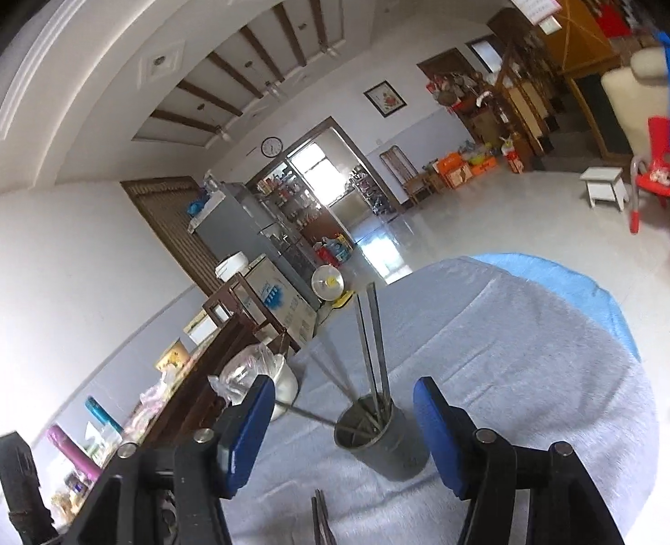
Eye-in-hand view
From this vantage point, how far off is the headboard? No headboard in view, so I can't say.
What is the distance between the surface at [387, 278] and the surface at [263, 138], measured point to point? I get 331.4 cm.
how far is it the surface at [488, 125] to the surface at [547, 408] Approximately 474.1 cm.
